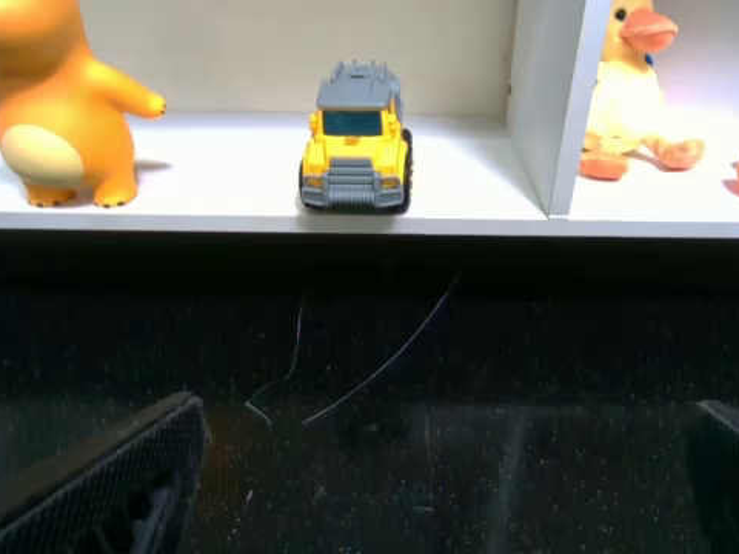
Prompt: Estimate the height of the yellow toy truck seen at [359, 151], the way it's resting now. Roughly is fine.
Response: 7 centimeters

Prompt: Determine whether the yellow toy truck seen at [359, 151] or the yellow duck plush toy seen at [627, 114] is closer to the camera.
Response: the yellow toy truck

